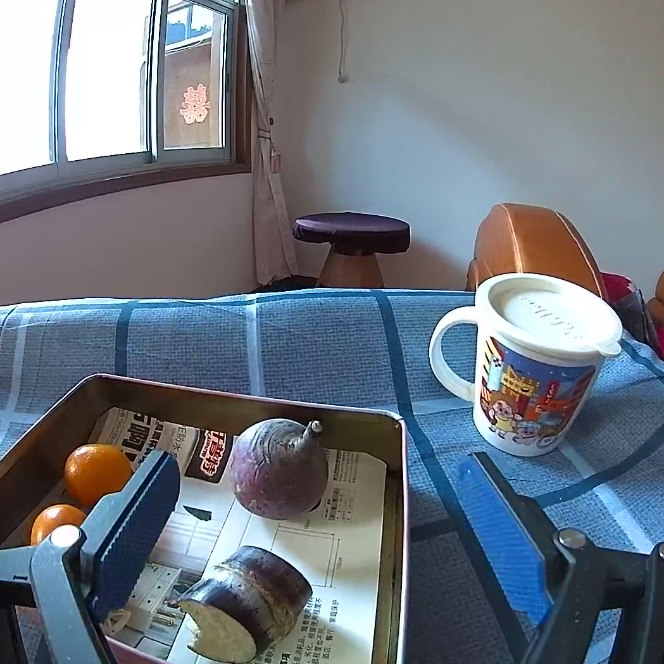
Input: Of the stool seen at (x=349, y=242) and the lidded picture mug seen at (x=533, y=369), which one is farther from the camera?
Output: The stool.
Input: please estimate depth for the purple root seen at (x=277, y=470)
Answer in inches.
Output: 6.7 in.
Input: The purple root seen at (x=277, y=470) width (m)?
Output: 0.048 m.
